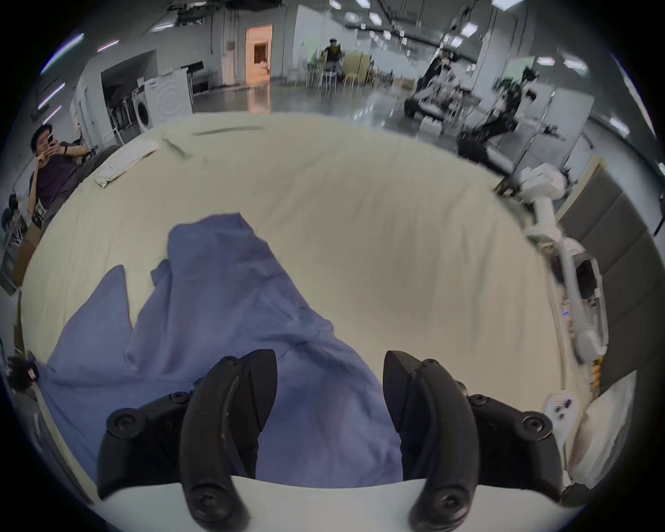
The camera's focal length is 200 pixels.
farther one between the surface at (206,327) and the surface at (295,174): the surface at (295,174)
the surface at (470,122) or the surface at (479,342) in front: the surface at (479,342)
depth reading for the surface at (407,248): 22.8 centimeters
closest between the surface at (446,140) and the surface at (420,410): the surface at (420,410)
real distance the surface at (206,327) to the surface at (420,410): 16.7 centimeters
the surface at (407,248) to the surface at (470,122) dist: 398.8 centimeters
